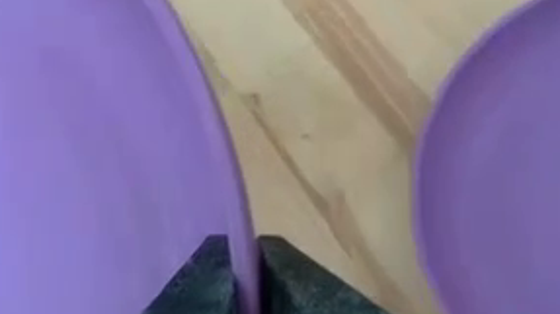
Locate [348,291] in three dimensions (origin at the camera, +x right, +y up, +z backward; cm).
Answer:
(0.8, -1.7, -8.1)

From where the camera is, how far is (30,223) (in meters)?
0.141

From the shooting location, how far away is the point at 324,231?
0.948 feet

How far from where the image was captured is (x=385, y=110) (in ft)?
0.987

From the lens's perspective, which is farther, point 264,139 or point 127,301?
point 264,139

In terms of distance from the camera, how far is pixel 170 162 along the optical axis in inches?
4.63

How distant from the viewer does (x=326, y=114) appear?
309 millimetres

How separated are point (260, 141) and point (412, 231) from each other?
0.093 metres

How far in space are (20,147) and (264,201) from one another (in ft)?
0.556

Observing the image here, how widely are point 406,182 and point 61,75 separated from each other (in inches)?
7.27

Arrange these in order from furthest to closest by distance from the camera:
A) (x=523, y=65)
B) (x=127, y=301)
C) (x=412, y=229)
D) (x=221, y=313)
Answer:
1. (x=523, y=65)
2. (x=412, y=229)
3. (x=127, y=301)
4. (x=221, y=313)

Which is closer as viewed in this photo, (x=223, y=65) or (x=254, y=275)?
(x=254, y=275)

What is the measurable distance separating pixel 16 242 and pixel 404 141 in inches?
7.59

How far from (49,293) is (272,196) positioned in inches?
6.77

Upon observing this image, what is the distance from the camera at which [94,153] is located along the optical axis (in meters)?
0.132

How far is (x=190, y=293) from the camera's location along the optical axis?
0.257 feet

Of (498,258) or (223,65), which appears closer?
(498,258)

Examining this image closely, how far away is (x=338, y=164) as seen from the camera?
29.8cm

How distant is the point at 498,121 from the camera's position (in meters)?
0.276

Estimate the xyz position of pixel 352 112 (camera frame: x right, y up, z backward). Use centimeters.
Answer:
(3.3, 2.1, -30.5)

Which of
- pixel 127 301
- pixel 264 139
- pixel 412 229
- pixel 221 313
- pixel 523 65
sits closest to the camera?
pixel 221 313

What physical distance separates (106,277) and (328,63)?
0.211 metres

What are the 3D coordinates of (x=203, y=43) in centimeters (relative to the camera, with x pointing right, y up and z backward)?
(-4.2, 6.2, -34.3)
